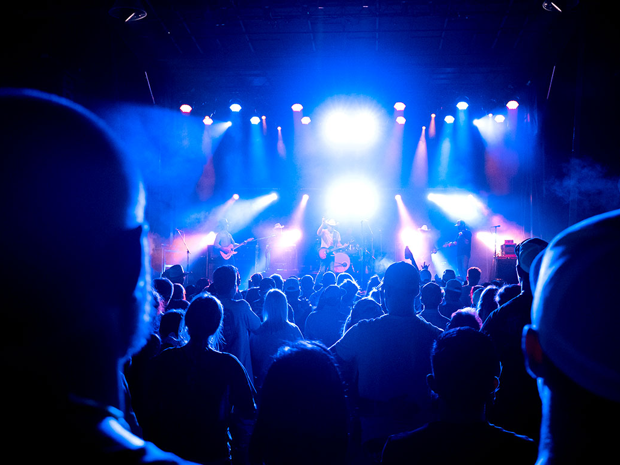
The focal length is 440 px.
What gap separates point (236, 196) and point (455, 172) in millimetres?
8802

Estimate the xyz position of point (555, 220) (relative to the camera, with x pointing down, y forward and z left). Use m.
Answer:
(-0.29, 10.48, -5.94)

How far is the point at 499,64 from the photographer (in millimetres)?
12180

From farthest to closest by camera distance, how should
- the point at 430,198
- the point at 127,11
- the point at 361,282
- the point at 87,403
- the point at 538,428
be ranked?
1. the point at 430,198
2. the point at 361,282
3. the point at 127,11
4. the point at 538,428
5. the point at 87,403

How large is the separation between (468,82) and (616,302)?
1437 cm

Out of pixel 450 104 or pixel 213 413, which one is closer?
pixel 213 413

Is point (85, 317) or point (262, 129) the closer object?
point (85, 317)

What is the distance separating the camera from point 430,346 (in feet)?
9.66

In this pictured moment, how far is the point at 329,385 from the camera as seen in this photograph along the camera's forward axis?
5.88 ft

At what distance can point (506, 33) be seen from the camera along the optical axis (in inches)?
416

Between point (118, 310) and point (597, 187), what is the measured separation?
984 centimetres

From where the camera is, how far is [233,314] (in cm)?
435

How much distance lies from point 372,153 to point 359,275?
4.96 meters

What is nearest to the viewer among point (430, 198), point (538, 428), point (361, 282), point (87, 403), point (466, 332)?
point (87, 403)

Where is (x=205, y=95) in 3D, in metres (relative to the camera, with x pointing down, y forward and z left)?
(-4.49, 14.35, 3.42)

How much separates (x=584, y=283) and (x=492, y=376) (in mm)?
1281

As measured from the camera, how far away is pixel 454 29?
10.3m

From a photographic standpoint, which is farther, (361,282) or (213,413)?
(361,282)

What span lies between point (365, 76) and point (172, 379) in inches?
470

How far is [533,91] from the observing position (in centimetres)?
1196

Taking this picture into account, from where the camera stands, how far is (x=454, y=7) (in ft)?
30.5

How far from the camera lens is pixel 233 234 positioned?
18.7 metres

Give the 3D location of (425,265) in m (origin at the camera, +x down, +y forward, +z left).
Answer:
(1.09, 14.36, -3.81)
